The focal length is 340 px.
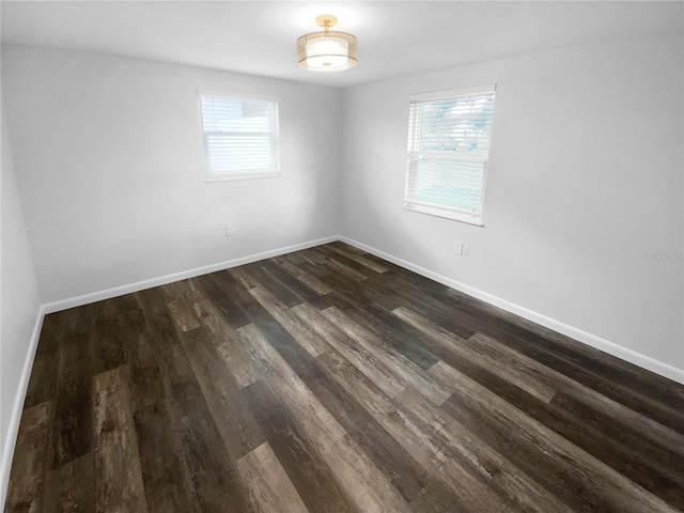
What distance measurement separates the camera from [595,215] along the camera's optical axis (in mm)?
2455

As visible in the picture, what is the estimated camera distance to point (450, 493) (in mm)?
1511

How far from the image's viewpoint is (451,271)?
3561mm

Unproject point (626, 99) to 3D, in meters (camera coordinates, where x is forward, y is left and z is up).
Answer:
(2.21, -1.86, 1.02)

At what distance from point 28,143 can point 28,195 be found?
1.30 ft

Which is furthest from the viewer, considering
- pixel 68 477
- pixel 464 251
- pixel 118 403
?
pixel 464 251

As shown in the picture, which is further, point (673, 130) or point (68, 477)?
point (673, 130)

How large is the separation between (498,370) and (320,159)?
3.31m

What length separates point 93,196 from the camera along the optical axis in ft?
9.78

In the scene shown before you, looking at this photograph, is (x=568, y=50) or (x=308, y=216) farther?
(x=308, y=216)

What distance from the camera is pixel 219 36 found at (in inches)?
90.9

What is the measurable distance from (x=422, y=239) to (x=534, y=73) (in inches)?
71.1

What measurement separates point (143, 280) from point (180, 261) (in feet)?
1.27

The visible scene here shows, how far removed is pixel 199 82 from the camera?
3299 millimetres

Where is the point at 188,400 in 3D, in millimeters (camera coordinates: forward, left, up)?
(2018, 914, -857)

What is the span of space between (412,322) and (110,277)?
2.85 meters

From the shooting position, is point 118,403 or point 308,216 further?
point 308,216

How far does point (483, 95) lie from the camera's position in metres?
2.96

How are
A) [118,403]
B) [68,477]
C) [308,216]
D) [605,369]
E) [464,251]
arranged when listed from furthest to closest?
1. [308,216]
2. [464,251]
3. [605,369]
4. [118,403]
5. [68,477]

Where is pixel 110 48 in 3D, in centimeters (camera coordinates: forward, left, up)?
(263, 180, 161)

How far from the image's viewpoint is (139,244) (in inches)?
131

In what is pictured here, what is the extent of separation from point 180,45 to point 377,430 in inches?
116

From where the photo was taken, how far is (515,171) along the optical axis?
286cm
